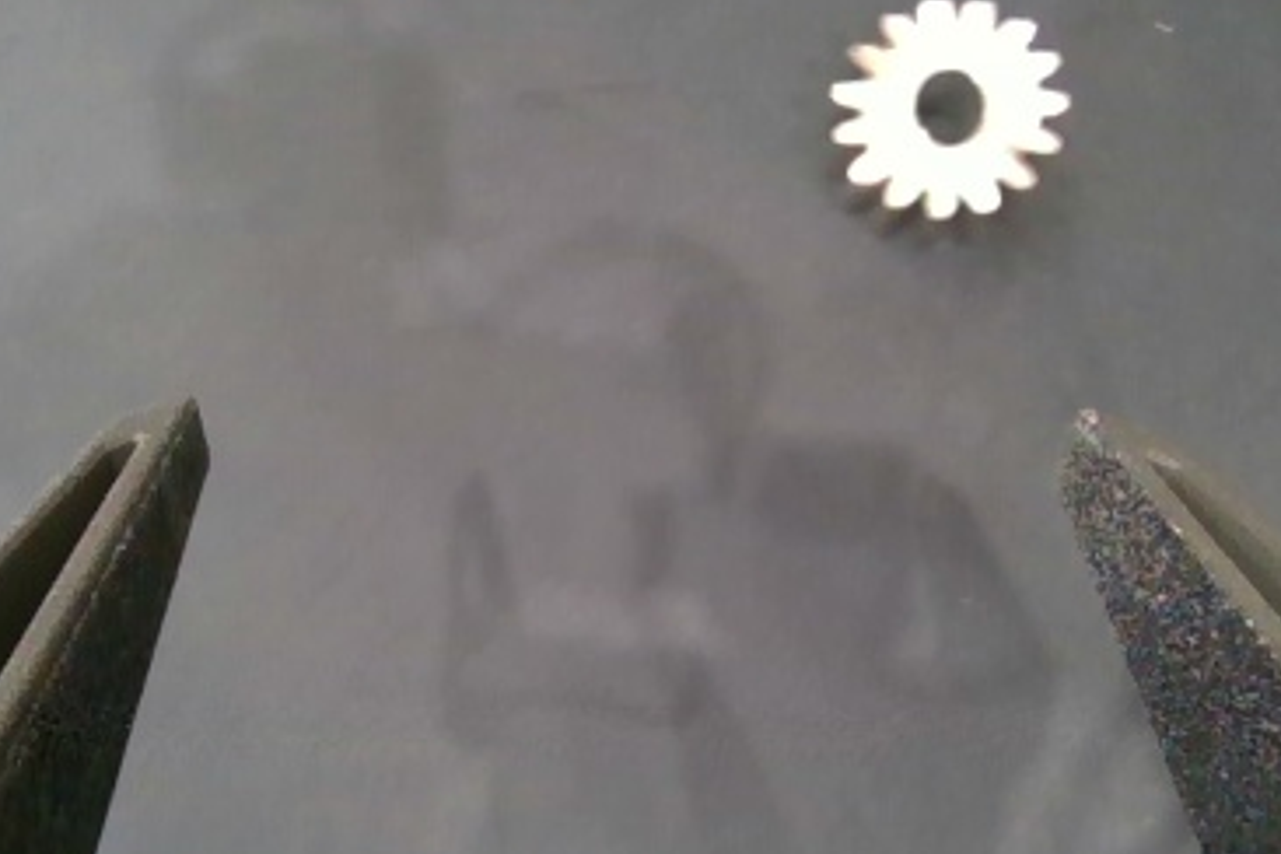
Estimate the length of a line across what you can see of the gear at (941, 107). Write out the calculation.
True span ≈ 3.9 cm
Endpoints: (849, 121), (1057, 91)
Span in the image = √((1057 - 849)² + (121 - 91)²) = 210 px
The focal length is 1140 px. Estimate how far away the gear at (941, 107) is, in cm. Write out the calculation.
Depth = focal length × true span / span in the image = 1140 × 3.9 / 210 = 21.2 cm
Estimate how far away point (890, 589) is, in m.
0.244
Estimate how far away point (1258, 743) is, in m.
0.089
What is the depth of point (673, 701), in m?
0.251
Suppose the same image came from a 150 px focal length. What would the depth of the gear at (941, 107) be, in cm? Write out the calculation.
Depth = focal length × true span / span in the image = 150 × 3.9 / 210 = 2.8 cm
